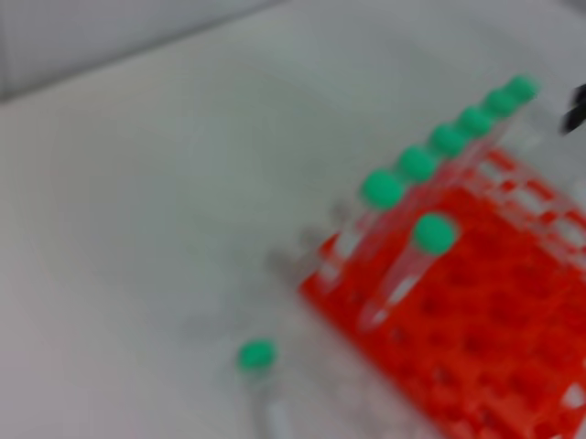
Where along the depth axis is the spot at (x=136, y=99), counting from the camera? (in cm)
44.4
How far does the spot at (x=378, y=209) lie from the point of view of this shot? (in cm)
29.0
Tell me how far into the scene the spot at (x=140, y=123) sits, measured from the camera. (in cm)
42.9
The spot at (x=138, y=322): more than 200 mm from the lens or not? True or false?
true
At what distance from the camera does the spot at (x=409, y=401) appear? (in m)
0.350
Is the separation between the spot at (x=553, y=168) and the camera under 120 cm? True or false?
true
